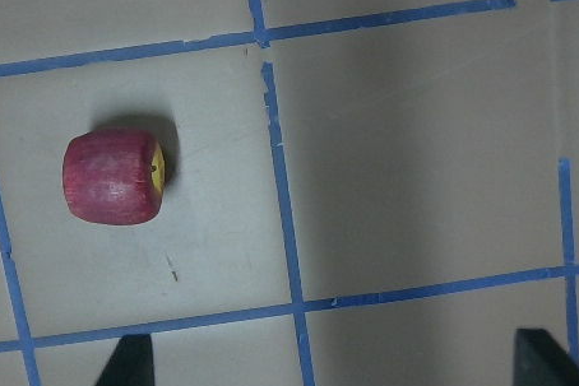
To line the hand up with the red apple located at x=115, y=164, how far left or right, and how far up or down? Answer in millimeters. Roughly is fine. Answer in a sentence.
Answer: I'd say 136 millimeters left and 3 millimeters up.
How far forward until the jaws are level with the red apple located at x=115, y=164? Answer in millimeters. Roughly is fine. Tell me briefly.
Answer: Close to 268 millimeters.
